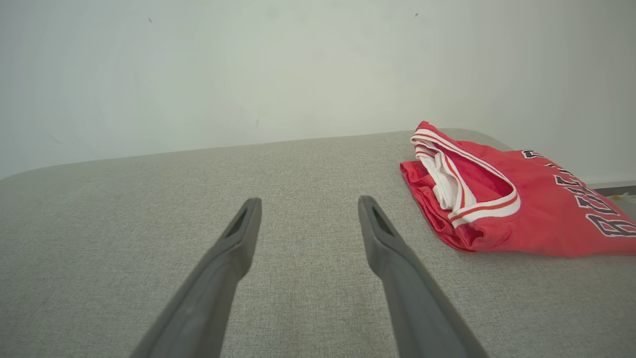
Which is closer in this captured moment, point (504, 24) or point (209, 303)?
point (209, 303)

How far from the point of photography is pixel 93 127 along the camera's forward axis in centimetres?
61.7

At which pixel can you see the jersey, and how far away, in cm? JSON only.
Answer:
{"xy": [544, 210], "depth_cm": 21.4}

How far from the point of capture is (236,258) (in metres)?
0.08

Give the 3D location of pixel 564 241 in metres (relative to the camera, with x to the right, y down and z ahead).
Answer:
(0.209, 0.039, 0.198)

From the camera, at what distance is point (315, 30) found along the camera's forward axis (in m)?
0.52

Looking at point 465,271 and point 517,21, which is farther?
point 517,21

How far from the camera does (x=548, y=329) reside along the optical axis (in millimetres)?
159

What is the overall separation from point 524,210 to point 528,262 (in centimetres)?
4.5

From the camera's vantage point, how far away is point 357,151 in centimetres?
39.3

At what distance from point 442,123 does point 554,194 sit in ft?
1.47

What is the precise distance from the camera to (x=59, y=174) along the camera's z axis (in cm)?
41.5

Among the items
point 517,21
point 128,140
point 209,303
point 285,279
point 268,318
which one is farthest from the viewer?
point 128,140

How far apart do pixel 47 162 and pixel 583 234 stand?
112.7 cm

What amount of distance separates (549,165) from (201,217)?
404 millimetres

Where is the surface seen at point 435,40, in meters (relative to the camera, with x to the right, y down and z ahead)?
(0.258, -0.345, 0.529)

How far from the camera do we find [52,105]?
58.4 cm

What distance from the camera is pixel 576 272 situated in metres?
0.19
